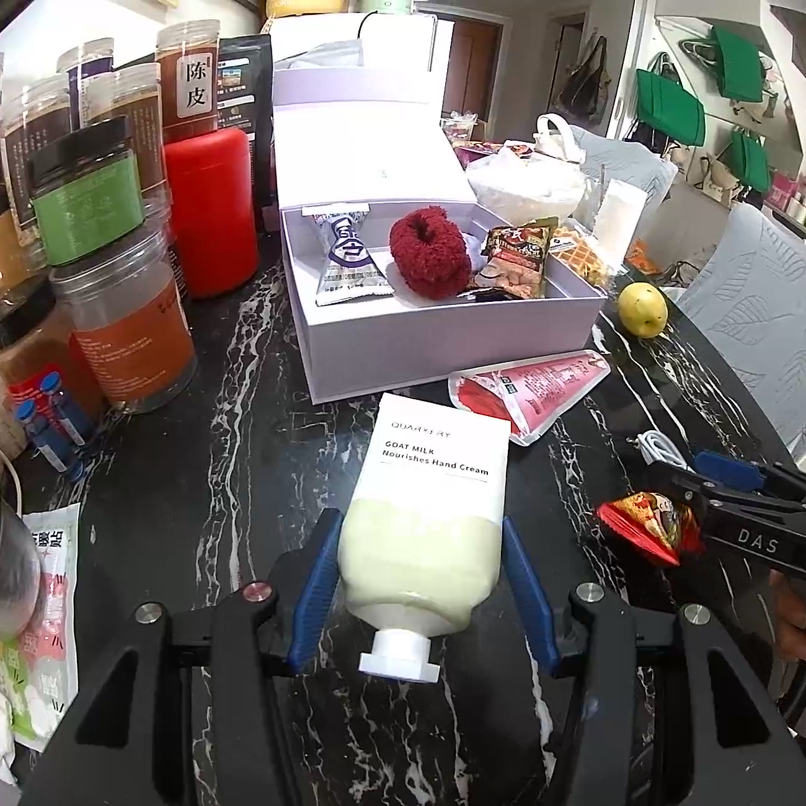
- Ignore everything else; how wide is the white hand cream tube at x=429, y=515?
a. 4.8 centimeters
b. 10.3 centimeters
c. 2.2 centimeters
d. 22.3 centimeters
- a
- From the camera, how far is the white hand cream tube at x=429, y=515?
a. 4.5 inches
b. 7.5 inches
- a
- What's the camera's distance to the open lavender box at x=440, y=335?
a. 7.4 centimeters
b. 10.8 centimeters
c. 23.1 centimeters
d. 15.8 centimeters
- c
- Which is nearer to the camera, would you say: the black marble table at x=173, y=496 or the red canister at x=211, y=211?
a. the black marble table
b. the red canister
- a
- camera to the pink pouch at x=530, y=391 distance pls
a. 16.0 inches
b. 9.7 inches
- b
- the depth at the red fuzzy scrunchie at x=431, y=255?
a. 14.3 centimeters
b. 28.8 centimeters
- b
